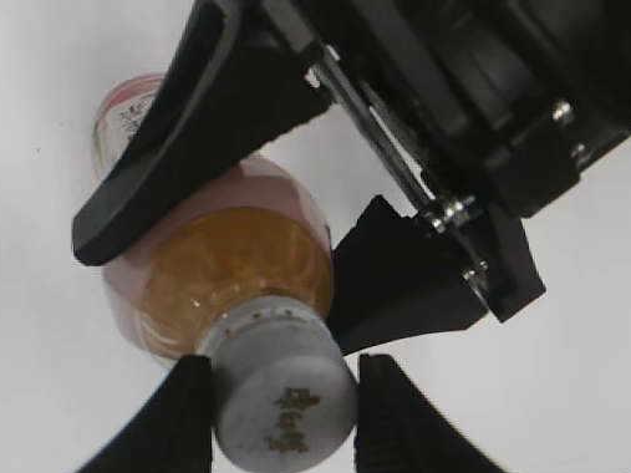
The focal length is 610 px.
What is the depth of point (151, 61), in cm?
28.1
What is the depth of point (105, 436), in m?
0.348
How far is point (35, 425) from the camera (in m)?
0.332
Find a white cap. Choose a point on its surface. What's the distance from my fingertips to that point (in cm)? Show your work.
Where the fingertips would meet: pixel (287, 403), depth ≈ 12.1 cm
White cap: pixel (285, 386), depth ≈ 11.0 cm
Forward = object depth - fingertip depth = 11.0 - 12.1 = -1.1 cm
Right of the fingertips ≈ 0.0 cm
Down from the fingertips ≈ -0.5 cm
Straight-line distance = √(forward² + right² + down²) = √((-1.1)² + 0.0² + (-0.5)²) = 1.2 cm
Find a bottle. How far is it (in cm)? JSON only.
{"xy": [228, 283], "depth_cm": 13.7}
